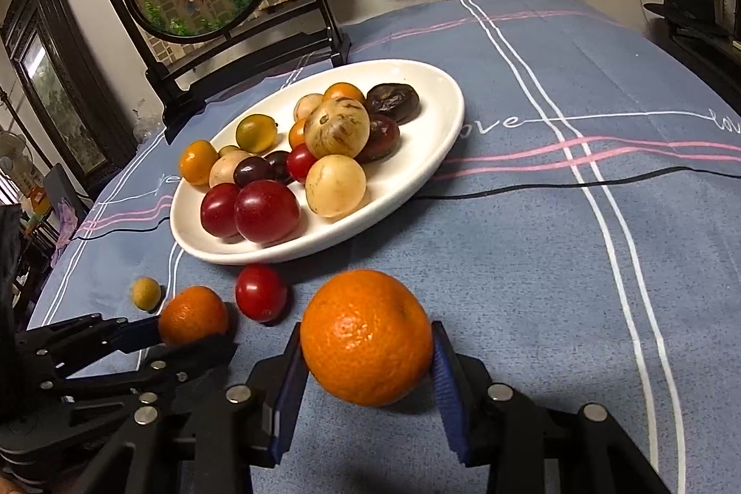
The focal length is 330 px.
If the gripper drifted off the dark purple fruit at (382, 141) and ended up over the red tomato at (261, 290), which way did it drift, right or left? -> left
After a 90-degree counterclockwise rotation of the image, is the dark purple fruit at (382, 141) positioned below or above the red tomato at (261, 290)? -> above
